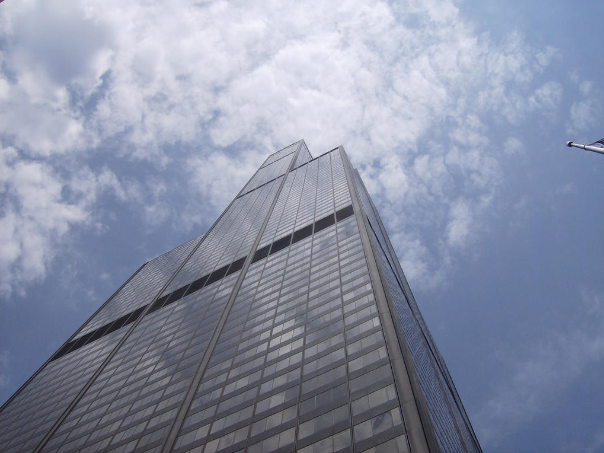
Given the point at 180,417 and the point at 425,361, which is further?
the point at 425,361

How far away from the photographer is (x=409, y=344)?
144 ft

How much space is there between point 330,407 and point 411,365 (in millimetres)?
7872

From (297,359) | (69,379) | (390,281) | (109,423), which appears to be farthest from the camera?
(69,379)

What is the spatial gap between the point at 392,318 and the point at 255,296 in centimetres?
2590

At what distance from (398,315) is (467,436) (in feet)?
128

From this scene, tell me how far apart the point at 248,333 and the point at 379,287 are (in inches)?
662

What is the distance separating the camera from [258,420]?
111 ft

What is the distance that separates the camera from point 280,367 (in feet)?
130

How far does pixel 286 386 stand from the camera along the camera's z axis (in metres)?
36.2

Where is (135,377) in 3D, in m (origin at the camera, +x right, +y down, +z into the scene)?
(-21.82, 19.92, 54.52)

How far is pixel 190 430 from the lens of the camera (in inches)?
1480

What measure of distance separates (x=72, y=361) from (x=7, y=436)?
19.9 meters

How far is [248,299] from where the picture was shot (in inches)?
2391

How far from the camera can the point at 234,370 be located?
43662mm

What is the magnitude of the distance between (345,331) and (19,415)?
56557 mm

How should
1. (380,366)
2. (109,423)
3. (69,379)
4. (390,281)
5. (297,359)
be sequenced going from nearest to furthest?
(380,366), (297,359), (109,423), (390,281), (69,379)

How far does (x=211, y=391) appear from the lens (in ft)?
138

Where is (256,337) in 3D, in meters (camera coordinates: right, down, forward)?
(-5.20, 12.84, 48.10)

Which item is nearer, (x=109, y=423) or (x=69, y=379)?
(x=109, y=423)

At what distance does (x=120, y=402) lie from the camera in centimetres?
5021

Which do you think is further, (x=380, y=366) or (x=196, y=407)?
(x=196, y=407)

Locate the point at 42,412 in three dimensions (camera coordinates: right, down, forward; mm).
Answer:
(-37565, 27034, 60343)
